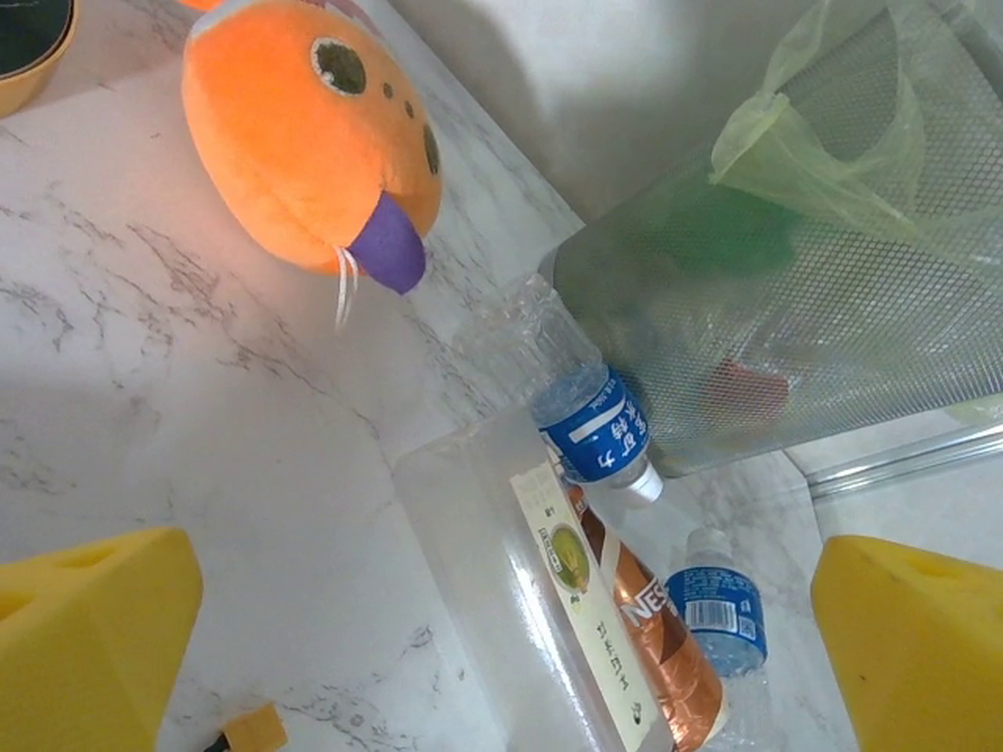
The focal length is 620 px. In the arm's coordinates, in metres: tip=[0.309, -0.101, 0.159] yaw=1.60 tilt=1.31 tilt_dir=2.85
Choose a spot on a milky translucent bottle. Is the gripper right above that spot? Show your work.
Milky translucent bottle: at (524, 340)
Spot straight below the gripper: (112, 679)
Error right in the image ~ 0.127 m
Error up in the image ~ 0.182 m
Image right, in the arm's axes = (cos(yaw), sin(yaw)) = (cos(1.60), sin(1.60)) = (-0.029, 1.000)
Image up, in the arm's axes = (-sin(yaw), cos(yaw)) = (-1.000, -0.029)
Move = error right * image right + error up * image up = 0.127 * (-0.029, 1.000) + 0.182 * (-1.000, -0.029) = (-0.186, 0.122) m
Goal = tip + move = (0.309, -0.101) + (-0.186, 0.122) = (0.123, 0.021) m
Distance to move = sqrt((-0.186)**2 + 0.122**2) = 0.222 m
Lined up (within 0.02 m)? 0.222 >= 0.02, so no
